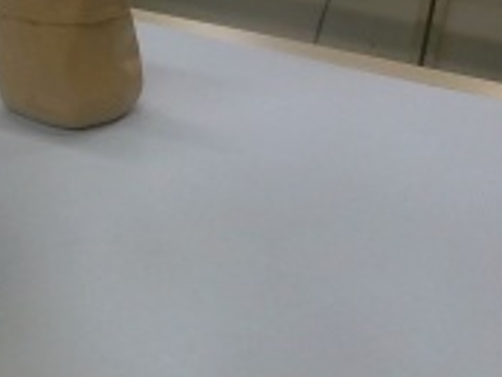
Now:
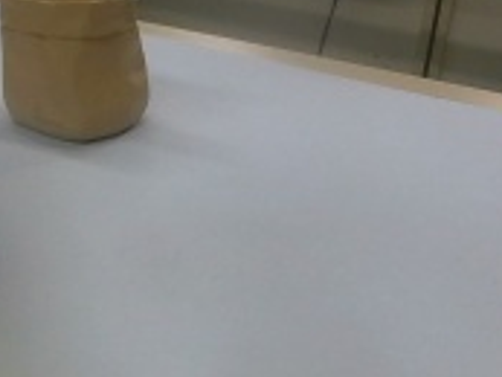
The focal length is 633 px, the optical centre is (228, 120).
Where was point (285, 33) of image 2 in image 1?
[281, 22]
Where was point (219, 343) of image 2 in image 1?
[211, 330]
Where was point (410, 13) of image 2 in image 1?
[406, 1]
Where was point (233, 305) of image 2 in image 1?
[226, 292]
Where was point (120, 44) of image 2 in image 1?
[113, 31]
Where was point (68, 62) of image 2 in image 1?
[61, 48]
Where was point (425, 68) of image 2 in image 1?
[420, 56]
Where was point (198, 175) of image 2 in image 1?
[192, 162]
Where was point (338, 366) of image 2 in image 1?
[330, 353]
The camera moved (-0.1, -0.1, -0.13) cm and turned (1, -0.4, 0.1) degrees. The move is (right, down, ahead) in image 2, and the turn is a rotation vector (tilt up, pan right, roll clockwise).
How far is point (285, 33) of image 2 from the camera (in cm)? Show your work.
Same point in image 1: (281, 22)
Lens distortion: small
With the camera's turn undone = (281, 22) rotated by (-1, 0.4, -0.1) degrees = (285, 33)
Shift in x = 285 - 285 = 0 px, too small to triangulate
Depth by eye ≈ 164.2 cm
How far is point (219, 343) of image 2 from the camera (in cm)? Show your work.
Same point in image 1: (211, 330)
Lens distortion: small
With the camera's turn undone = (211, 330) rotated by (-1, 0.4, -0.1) degrees = (216, 342)
Shift in x = 216 - 219 = -3 px, too small to triangulate
Depth by eye ≈ 21.5 cm
